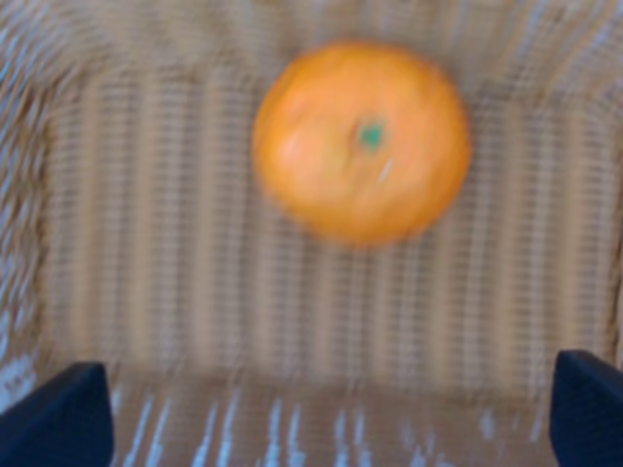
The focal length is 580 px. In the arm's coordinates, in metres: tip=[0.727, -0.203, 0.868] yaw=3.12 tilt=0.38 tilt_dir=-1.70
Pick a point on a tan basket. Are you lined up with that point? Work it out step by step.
Tan basket: pixel (258, 344)
Going straight down, the gripper lands at: (308, 307)
Offset right in the picture ≈ -0.021 m
Offset up in the picture ≈ -0.015 m
Picture right, in the arm's axes = (cos(yaw), sin(yaw)) = (cos(3.12), sin(3.12)) = (-1.000, 0.022)
Picture up, in the arm's axes = (-sin(yaw), cos(yaw)) = (-0.022, -1.000)
Move = offset right × picture right + offset up × picture up = -0.021 × (-1.000, 0.022) + (-0.015) × (-0.022, -1.000) = (0.021, 0.015) m
New position = tip + move = (0.727, -0.203) + (0.021, 0.015) = (0.748, -0.188) m
Length of the move = √(0.021² + 0.015²) = 0.026 m
Lined up (within 0.02 m)? 0.026 ≥ 0.02, so no
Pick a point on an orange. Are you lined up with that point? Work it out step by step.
Orange: pixel (362, 145)
Going straight down, the gripper lands at: (308, 307)
Offset right in the picture ≈ 0.015 m
Offset up in the picture ≈ 0.058 m
Picture right, in the arm's axes = (cos(yaw), sin(yaw)) = (cos(3.12), sin(3.12)) = (-1.000, 0.022)
Picture up, in the arm's axes = (-sin(yaw), cos(yaw)) = (-0.022, -1.000)
Move = offset right × picture right + offset up × picture up = 0.015 × (-1.000, 0.022) + 0.058 × (-0.022, -1.000) = (-0.016, -0.058) m
New position = tip + move = (0.727, -0.203) + (-0.016, -0.058) = (0.711, -0.261) m
Length of the move = √((-0.016)² + (-0.058)²) = 0.060 m
Lined up (within 0.02 m)? 0.060 ≥ 0.02, so no
